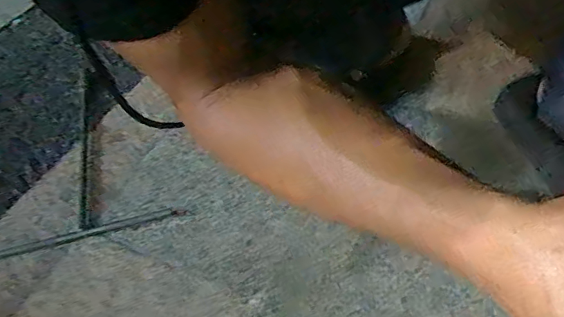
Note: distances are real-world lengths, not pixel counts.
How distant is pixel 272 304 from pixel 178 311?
8.4 centimetres

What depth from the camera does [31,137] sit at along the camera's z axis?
25.23 inches

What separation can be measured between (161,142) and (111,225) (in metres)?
0.118

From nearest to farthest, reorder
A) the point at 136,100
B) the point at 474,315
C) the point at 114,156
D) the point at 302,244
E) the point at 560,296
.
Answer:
the point at 560,296 → the point at 474,315 → the point at 302,244 → the point at 114,156 → the point at 136,100

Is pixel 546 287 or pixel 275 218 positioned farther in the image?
pixel 275 218

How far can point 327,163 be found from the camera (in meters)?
0.286

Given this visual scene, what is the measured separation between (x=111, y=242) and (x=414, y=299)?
299 millimetres

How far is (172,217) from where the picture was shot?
0.534 meters

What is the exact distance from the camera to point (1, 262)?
0.519 metres

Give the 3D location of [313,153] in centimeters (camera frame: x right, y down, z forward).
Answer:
(1.8, -0.3, 29.2)

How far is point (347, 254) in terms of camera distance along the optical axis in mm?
483

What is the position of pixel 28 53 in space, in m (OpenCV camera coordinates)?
(-0.373, -0.155, 0.758)

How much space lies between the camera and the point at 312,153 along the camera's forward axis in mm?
292

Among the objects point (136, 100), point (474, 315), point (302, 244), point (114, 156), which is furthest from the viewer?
point (136, 100)

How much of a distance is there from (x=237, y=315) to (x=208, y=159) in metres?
0.190

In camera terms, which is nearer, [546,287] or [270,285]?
[546,287]

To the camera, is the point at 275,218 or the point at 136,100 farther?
the point at 136,100

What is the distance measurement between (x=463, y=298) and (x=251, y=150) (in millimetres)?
253

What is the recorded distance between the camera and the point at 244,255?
0.496 metres

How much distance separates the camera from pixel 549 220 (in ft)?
0.678

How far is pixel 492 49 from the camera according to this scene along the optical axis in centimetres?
65.7

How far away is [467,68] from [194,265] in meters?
0.420

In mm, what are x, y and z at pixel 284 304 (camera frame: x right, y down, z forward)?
(3, 130, 458)
